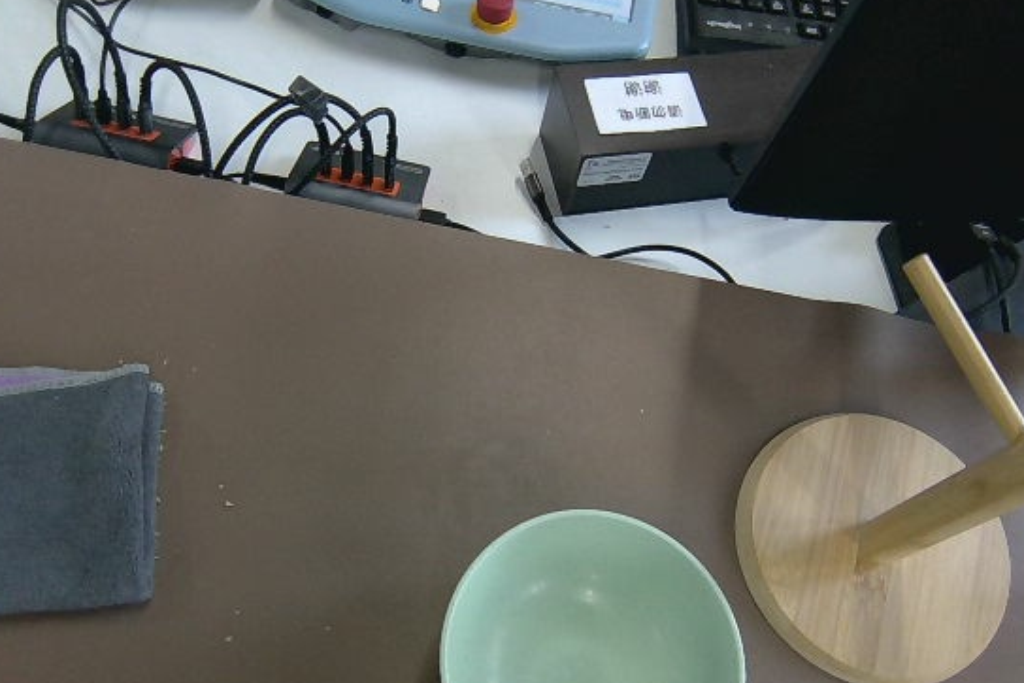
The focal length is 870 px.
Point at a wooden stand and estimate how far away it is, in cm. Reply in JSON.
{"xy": [874, 557], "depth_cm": 44.8}
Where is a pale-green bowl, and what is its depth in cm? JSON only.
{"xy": [593, 670], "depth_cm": 42.1}
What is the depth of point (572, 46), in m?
0.670
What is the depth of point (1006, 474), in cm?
35.1
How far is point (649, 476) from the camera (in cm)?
47.3
